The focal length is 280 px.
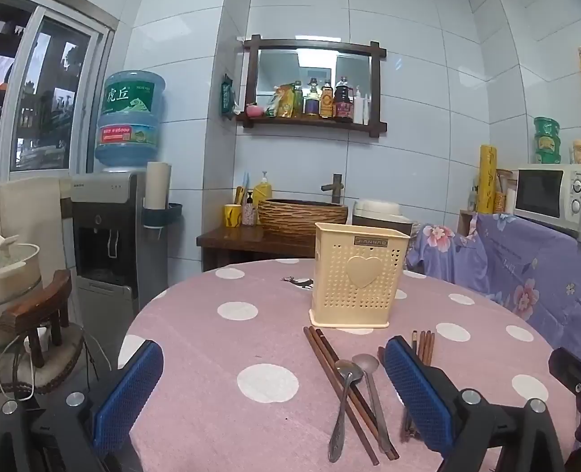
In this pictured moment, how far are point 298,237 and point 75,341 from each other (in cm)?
83.2

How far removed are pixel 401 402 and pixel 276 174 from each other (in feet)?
4.273

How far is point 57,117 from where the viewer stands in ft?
2.460

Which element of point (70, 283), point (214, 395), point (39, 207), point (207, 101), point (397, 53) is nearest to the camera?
point (214, 395)

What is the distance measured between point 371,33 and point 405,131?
63.3cm

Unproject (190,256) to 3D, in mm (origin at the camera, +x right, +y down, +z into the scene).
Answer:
(-426, 82, 1119)

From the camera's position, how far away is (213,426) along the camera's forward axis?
0.660ft

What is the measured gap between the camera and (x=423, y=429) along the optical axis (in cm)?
6.4

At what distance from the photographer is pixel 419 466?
0.512 ft

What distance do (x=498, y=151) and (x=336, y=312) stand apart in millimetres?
1505

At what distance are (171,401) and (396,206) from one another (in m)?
0.933

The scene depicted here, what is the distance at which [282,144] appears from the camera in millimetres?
1402

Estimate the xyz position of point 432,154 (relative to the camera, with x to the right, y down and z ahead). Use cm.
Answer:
(78.0, -46.1, 133.4)

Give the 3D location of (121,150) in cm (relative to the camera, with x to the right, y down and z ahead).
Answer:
(-60.6, -33.0, 83.7)

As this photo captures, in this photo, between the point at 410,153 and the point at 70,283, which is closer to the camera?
the point at 70,283

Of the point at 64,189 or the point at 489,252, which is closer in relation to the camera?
the point at 64,189

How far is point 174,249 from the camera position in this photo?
3.681 feet

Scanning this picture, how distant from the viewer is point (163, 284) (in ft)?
3.632

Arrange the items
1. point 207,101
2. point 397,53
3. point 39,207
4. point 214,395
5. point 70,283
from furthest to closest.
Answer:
point 397,53
point 207,101
point 39,207
point 70,283
point 214,395

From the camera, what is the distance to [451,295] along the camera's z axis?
588 millimetres

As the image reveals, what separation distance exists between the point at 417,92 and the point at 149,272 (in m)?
1.615

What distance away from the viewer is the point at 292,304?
49.3 centimetres

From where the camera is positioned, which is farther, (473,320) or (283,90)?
(283,90)
